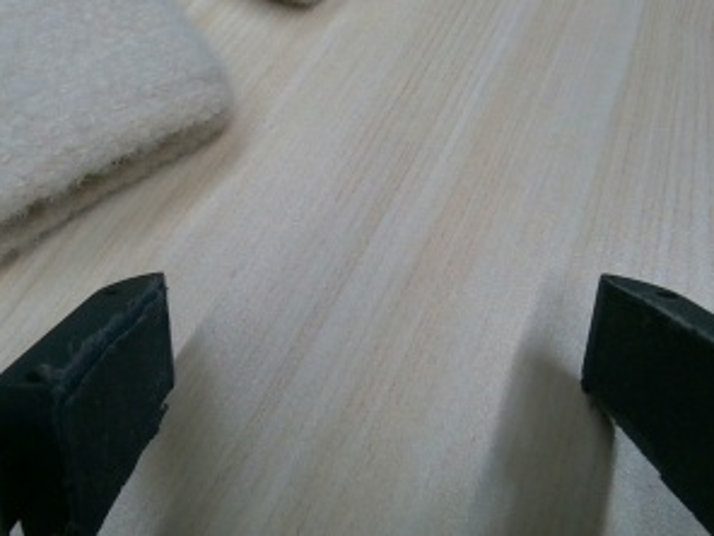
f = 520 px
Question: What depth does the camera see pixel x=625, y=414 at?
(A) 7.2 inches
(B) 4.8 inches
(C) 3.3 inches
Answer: C

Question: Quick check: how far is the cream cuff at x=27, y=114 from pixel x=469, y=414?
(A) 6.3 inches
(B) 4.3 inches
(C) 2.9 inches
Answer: B

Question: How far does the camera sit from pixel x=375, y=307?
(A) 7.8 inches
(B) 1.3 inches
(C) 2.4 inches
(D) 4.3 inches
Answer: D

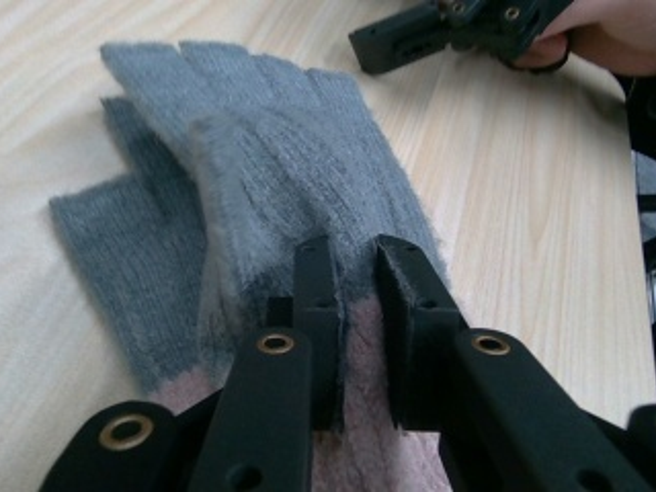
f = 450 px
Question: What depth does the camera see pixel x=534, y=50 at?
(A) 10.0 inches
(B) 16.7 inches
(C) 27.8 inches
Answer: A

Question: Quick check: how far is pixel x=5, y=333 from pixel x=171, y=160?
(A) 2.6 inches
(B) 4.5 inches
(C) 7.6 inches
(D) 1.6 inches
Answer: A

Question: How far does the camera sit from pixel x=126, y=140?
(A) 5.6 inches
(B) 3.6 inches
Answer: A

